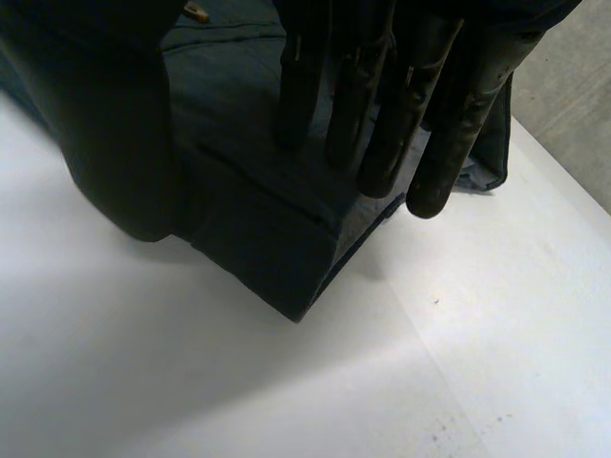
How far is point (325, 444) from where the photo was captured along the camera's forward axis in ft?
0.328

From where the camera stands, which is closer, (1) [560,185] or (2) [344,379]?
(2) [344,379]

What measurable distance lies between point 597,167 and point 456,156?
22.47 inches

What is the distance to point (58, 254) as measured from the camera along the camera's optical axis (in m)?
0.100

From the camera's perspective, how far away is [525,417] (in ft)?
0.489

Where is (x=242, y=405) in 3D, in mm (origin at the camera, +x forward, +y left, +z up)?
(97, 15, -47)

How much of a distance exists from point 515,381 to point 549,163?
46.9 centimetres

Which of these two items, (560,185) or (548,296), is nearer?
(548,296)

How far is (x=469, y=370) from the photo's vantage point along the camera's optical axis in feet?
0.490

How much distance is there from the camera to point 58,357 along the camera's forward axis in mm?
87

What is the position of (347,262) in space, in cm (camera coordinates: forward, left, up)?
(15.3, -1.8, -1.5)

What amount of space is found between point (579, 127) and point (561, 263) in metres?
0.392

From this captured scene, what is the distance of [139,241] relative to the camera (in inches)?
4.41

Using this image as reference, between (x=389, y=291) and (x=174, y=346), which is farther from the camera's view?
(x=389, y=291)

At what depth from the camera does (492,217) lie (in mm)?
263

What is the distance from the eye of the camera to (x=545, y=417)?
6.14 inches

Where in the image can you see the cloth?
[259, 219]

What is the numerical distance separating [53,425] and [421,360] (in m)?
0.114
